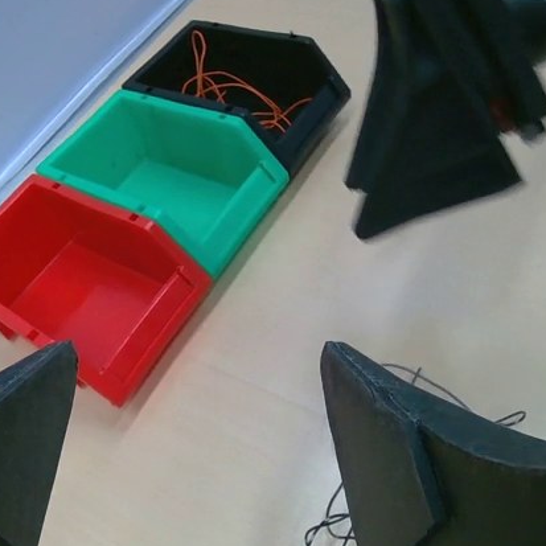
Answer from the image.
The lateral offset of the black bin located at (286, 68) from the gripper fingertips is 73mm right.
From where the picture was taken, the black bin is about 497mm away.
